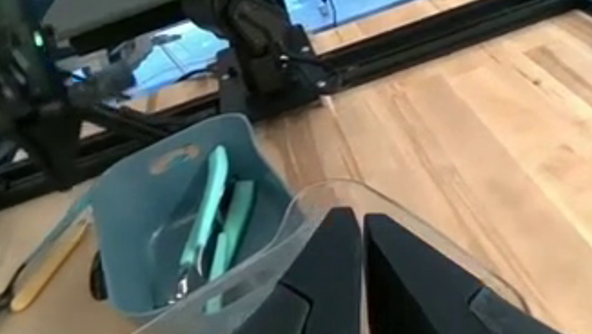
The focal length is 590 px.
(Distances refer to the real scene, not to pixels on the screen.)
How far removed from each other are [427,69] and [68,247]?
418 mm

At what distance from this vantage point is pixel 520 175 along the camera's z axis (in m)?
0.469

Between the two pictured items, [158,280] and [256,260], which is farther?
[158,280]

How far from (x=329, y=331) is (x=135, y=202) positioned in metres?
0.478

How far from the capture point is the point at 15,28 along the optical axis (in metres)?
0.484

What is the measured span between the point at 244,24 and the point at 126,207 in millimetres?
226

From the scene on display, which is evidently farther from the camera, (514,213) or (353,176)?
(353,176)

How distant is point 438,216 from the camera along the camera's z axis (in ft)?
1.510

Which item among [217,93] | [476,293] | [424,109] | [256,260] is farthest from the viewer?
[217,93]

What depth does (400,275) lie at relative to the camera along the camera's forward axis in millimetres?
78

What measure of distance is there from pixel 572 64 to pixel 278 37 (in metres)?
0.304

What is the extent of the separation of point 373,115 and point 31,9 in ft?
1.094

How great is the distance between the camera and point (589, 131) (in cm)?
48.4

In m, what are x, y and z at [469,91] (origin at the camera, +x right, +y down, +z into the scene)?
(0.177, -0.077, 0.589)

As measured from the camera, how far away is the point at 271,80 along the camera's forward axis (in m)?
0.660

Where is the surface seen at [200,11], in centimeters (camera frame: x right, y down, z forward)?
(-9.7, -15.9, 59.7)

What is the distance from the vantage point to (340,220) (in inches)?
3.90

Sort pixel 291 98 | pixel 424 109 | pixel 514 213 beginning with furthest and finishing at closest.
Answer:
1. pixel 291 98
2. pixel 424 109
3. pixel 514 213

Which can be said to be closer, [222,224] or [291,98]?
[222,224]

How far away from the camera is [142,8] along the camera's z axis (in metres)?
1.013

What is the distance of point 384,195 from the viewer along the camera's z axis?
1.636 ft

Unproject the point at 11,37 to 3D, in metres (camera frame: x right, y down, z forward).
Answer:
(-0.233, -0.107, 0.482)

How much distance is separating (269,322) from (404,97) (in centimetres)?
57.3
